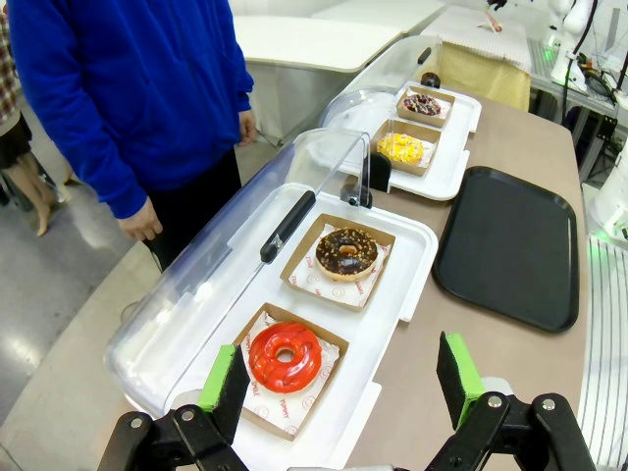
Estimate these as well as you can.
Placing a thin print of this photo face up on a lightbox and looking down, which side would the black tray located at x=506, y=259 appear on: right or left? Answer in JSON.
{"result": "right"}
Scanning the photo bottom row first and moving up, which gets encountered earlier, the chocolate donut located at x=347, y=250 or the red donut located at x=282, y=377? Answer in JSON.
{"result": "the red donut"}
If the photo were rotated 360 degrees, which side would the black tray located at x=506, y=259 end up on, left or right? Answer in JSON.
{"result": "right"}
